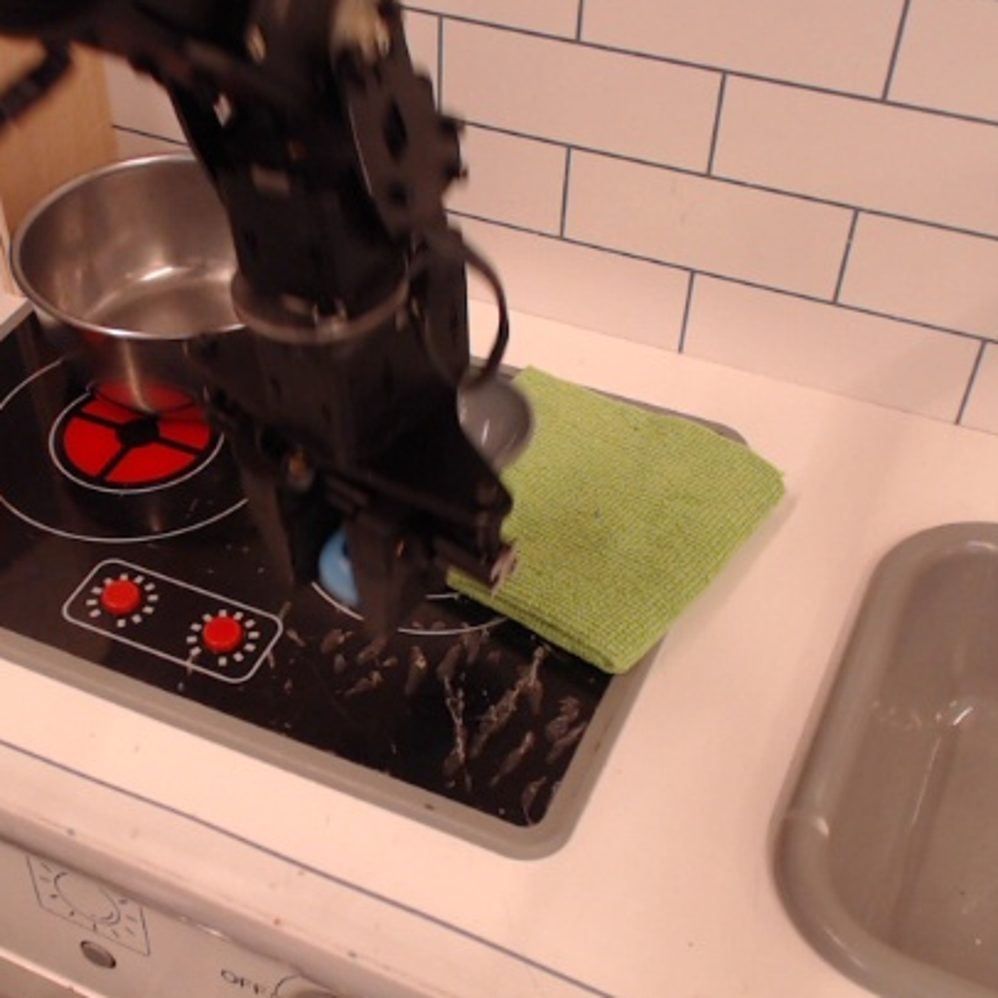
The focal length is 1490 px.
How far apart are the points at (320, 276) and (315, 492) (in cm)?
9.8
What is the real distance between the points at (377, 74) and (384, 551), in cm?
12.4
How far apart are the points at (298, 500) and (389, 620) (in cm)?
4.1
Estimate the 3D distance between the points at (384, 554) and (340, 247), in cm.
8.7
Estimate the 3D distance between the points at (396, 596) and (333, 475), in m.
0.035
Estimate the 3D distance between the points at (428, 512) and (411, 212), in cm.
8.1
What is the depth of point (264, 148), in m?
0.310
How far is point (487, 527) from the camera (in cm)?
35.4
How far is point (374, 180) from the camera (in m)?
0.298
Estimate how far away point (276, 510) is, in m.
0.396
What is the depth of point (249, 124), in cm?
31.6
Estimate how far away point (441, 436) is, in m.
0.363
